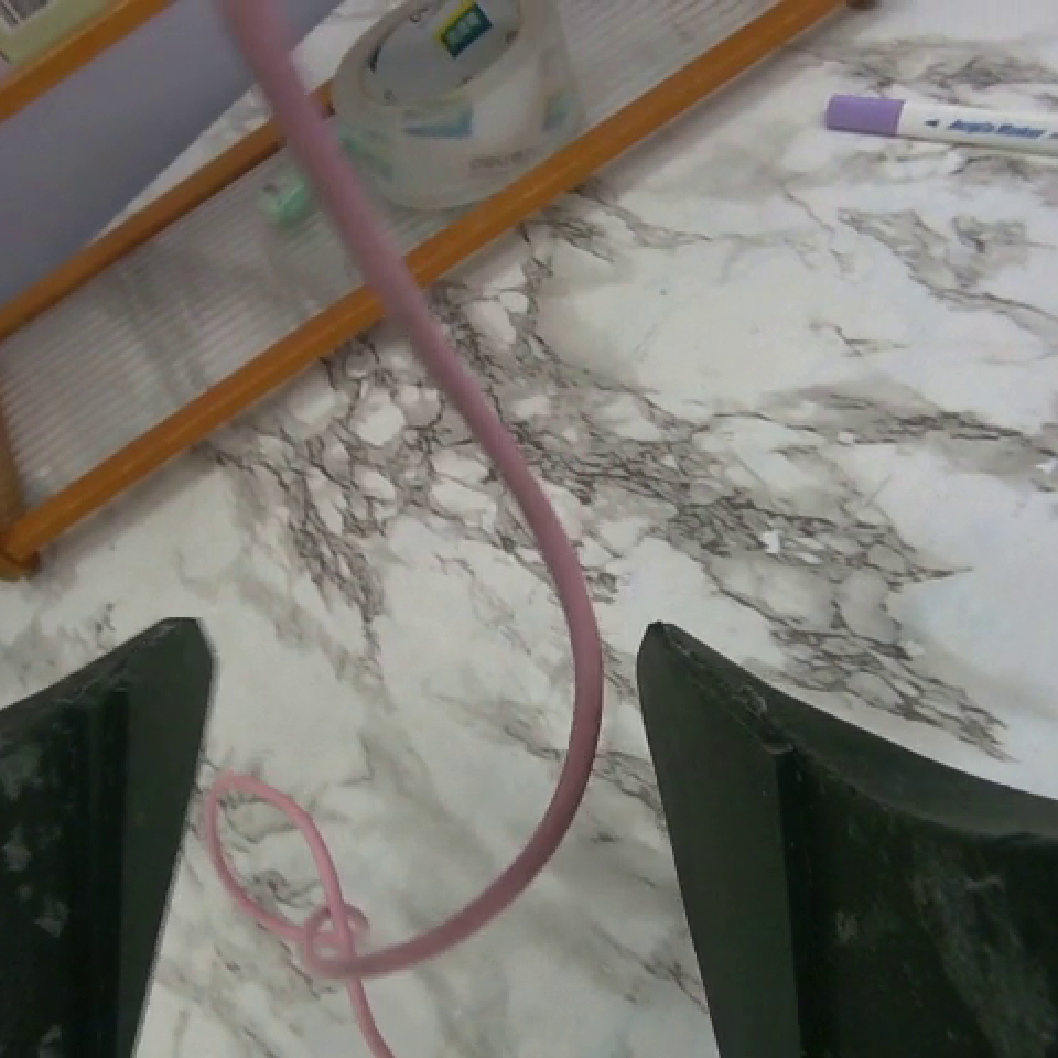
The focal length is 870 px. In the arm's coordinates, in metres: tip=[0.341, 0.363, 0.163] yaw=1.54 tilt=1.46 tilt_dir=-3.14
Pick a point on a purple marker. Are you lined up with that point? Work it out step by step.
Purple marker: pixel (986, 128)
Going straight down, the gripper lands at: (594, 847)
Offset right in the picture: about 0.185 m
Offset up in the picture: about 0.249 m
Picture right, in the arm's axes = (cos(yaw), sin(yaw)) = (cos(1.54), sin(1.54)) = (0.031, 1.000)
Picture up, in the arm's axes = (-sin(yaw), cos(yaw)) = (-1.000, 0.031)
Move = offset right * picture right + offset up * picture up = 0.185 * (0.031, 1.000) + 0.249 * (-1.000, 0.031) = (-0.243, 0.193) m
New position = tip + move = (0.341, 0.363) + (-0.243, 0.193) = (0.098, 0.556) m
Distance to move = sqrt((-0.243)^2 + 0.193^2) = 0.310 m
Lined up (within 0.02 m)? 0.310 >= 0.02, so no
